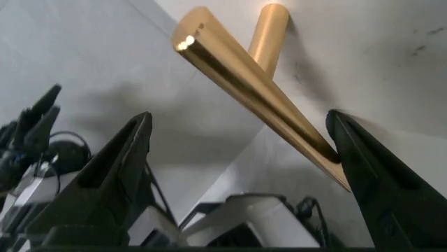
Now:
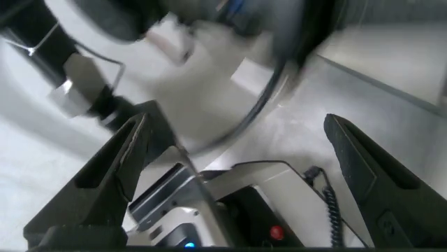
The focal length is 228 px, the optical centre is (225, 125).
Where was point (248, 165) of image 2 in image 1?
[241, 199]
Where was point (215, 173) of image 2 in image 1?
[211, 207]
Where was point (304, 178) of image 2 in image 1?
[297, 213]
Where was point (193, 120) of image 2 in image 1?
[186, 152]
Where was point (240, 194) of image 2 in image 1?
[234, 231]
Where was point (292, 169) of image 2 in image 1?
[283, 203]
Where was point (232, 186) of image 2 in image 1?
[226, 223]
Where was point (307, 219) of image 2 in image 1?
out of view
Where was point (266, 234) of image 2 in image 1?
out of view
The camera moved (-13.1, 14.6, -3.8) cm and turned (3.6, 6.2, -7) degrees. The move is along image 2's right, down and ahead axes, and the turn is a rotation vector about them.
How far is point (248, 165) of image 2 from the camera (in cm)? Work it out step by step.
In image 1: (241, 199)
Lens distortion: small
Corrected for the turn = (241, 199) rotated by (-3.6, -6.2, 7) degrees = (206, 215)
Disparity in y = 215 - 165 = 50 px
Pixels from centre = 215 - 125 = 90 px
Depth = (focal length * move down - pixels from centre * move ahead) / disparity = (228 * 14.6 - 90 * (-3.8)) / 50 = (3328.8 - (-342)) / 50 = 3670.8 / 50 = 73.4 cm
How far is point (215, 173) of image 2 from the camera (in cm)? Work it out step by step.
In image 1: (211, 207)
Lens distortion: small
Corrected for the turn = (211, 207) rotated by (-3.6, -6.2, 7) degrees = (174, 221)
Disparity in y = 221 - 173 = 48 px
Pixels from centre = 221 - 125 = 96 px
Depth = (focal length * move down - pixels from centre * move ahead) / disparity = (228 * 14.6 - 96 * (-3.8)) / 48 = (3328.8 - (-364.8)) / 48 = 3693.6 / 48 = 77.0 cm
